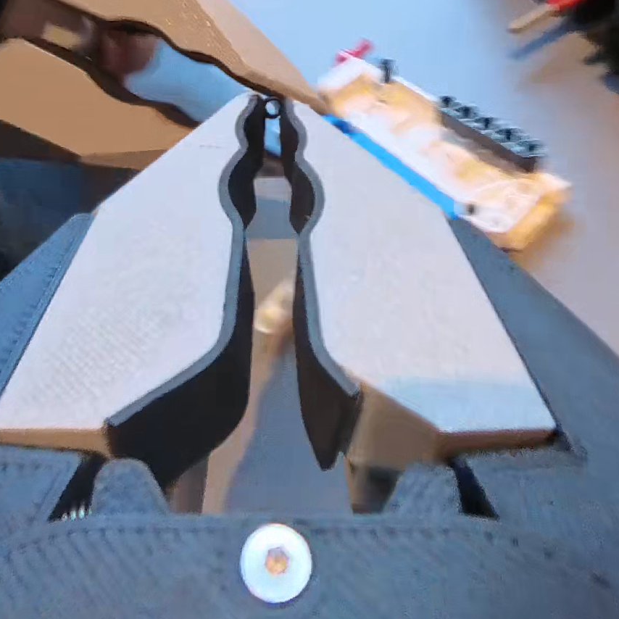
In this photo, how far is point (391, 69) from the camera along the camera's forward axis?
0.677ft

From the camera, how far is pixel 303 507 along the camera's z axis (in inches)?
7.14

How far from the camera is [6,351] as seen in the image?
0.074m

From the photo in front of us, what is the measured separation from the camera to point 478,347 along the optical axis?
3.11 inches

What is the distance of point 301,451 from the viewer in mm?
186

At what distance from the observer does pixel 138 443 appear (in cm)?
6.9

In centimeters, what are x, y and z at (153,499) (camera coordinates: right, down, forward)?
(-1.6, 1.7, 6.3)

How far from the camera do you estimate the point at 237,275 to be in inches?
3.38

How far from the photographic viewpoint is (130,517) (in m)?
0.059

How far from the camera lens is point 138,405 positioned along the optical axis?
70 mm
